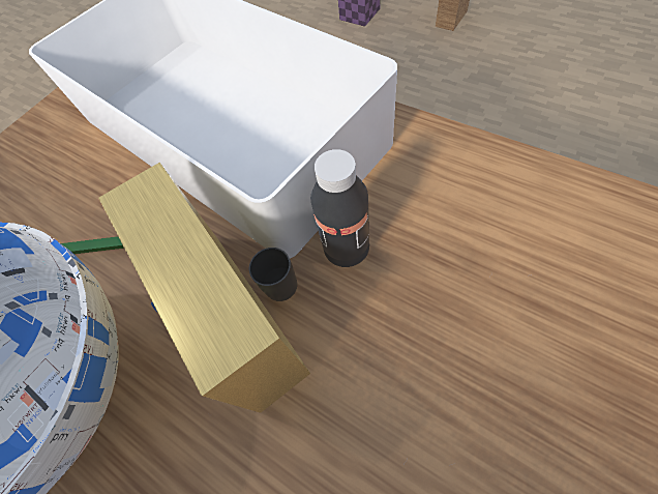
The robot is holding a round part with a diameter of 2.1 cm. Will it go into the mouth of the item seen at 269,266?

yes

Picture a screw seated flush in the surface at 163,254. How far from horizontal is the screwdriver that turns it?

approximately 90°

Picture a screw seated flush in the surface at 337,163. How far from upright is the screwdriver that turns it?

approximately 0°

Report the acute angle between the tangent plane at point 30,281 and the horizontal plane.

approximately 59°

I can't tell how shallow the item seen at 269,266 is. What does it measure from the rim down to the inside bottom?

approximately 3.8 cm

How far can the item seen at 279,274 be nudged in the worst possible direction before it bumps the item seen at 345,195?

approximately 3.5 cm

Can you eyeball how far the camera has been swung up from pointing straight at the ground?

approximately 29°

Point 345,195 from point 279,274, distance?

approximately 12.3 cm

